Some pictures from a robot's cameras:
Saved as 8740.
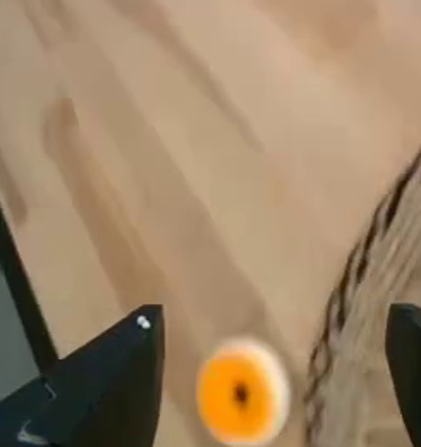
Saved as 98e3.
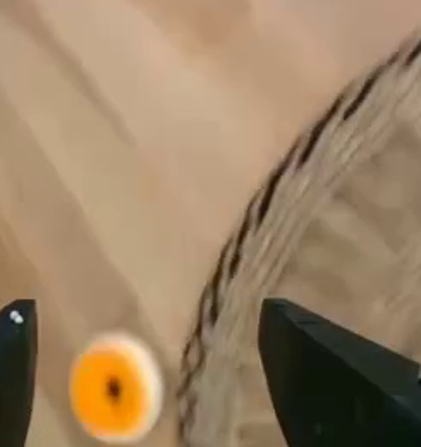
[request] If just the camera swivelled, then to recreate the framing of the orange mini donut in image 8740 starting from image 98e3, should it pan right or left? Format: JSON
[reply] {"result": "left"}
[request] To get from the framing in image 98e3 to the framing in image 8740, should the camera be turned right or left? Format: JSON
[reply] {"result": "left"}
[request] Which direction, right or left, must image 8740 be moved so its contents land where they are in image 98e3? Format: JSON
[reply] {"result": "left"}
